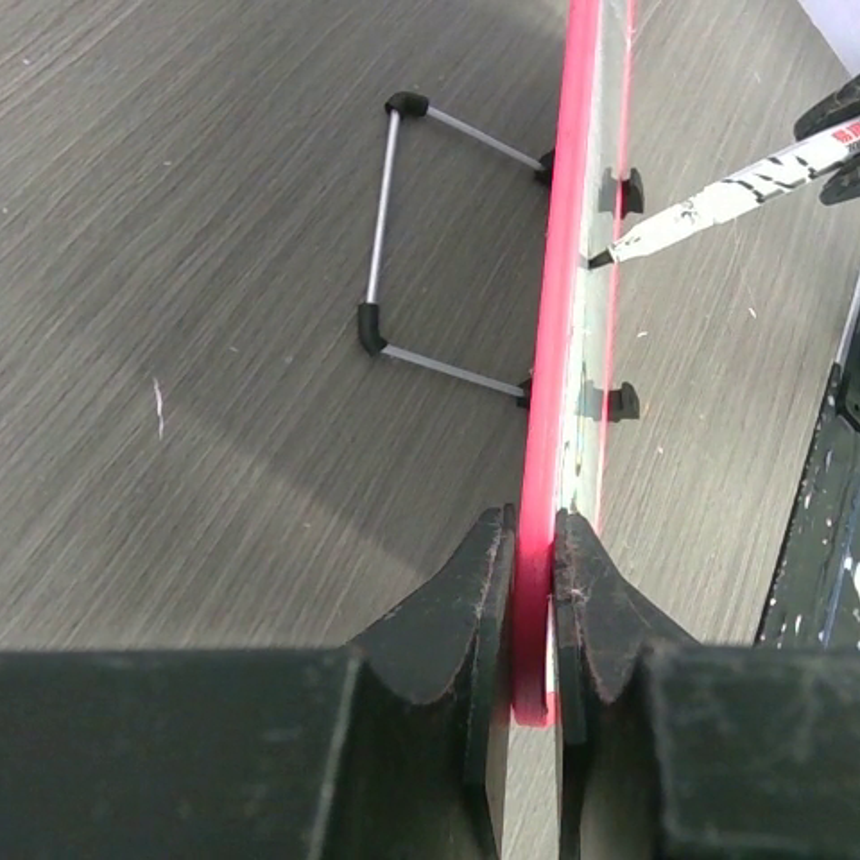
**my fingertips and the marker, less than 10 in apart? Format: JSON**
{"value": true}

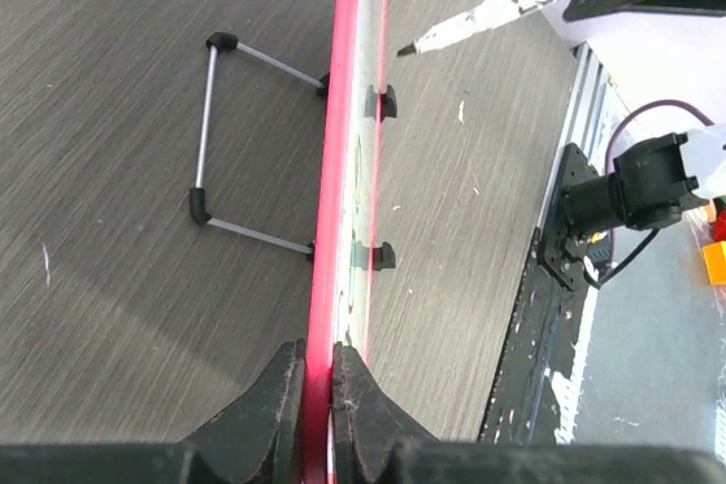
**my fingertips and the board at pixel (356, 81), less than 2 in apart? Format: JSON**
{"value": false}

